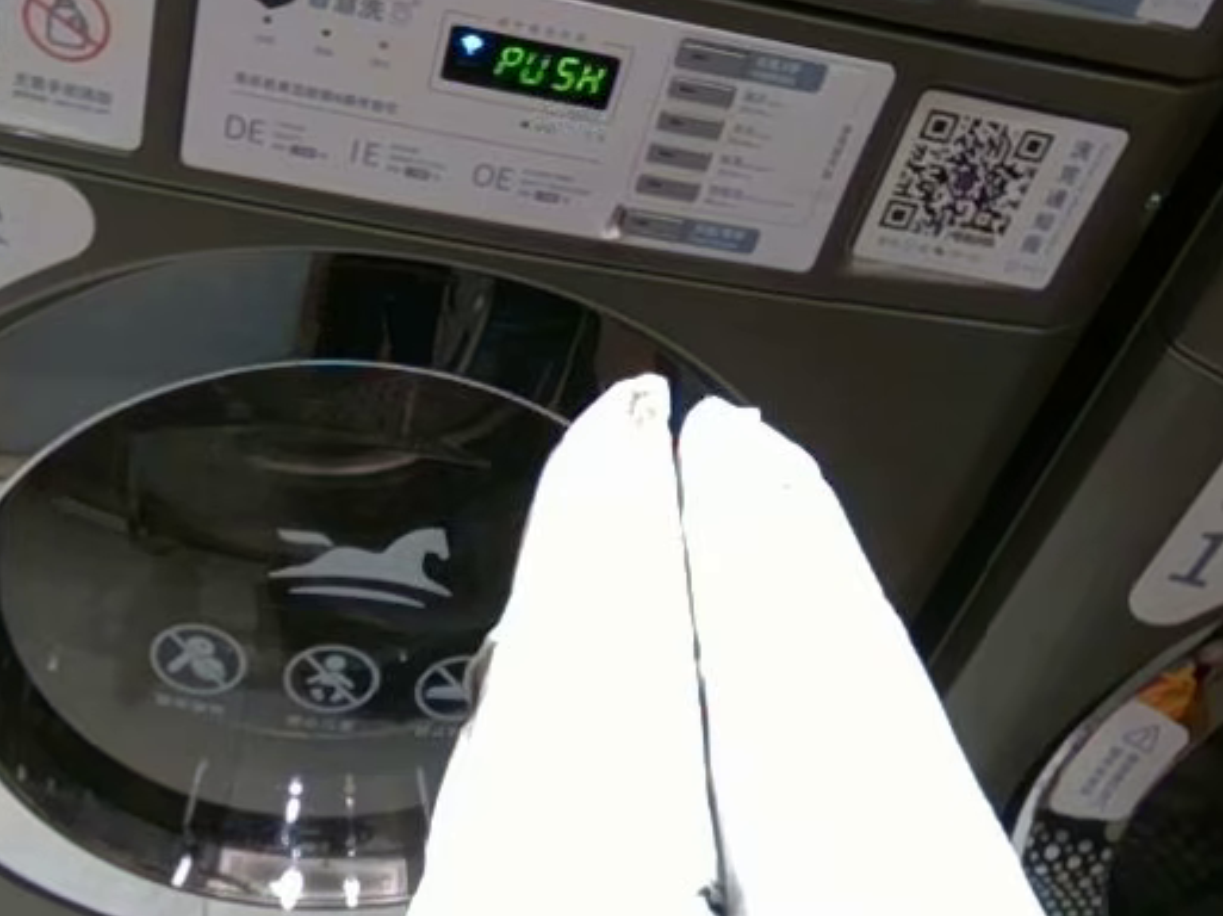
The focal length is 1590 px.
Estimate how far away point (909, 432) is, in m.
0.806
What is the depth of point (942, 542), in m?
0.873
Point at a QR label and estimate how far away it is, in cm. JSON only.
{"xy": [1000, 168], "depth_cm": 69.5}
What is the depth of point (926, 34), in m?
0.642
